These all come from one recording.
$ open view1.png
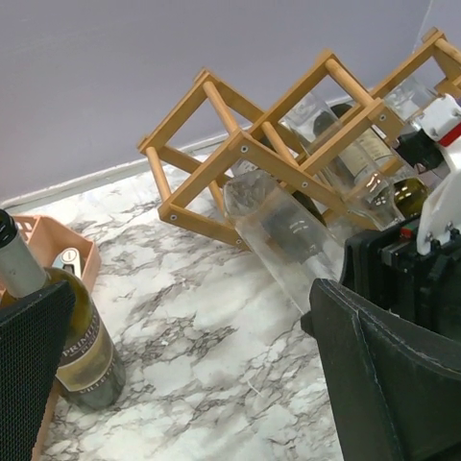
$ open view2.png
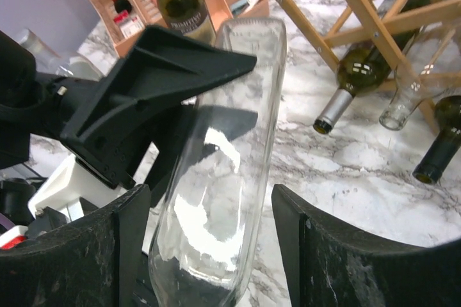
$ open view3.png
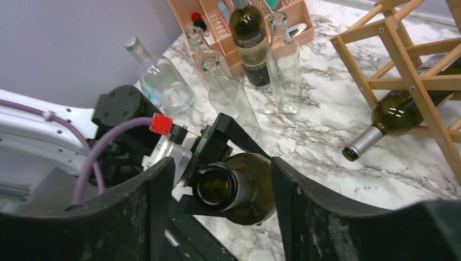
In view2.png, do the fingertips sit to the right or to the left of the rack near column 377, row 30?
left
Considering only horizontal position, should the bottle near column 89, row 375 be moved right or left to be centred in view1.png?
right
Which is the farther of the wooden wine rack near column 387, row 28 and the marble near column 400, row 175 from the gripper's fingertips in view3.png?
marble
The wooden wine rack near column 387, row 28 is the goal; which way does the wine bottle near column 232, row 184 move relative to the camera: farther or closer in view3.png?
farther
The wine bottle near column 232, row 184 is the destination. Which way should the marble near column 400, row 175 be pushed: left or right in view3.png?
left
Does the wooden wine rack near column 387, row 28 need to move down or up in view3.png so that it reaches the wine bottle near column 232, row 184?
down
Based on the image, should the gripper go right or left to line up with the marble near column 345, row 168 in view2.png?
right
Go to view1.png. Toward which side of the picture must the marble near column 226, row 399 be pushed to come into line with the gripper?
left
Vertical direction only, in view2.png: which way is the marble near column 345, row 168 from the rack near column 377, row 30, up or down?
down
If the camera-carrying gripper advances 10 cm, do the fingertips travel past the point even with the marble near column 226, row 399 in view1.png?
Yes.
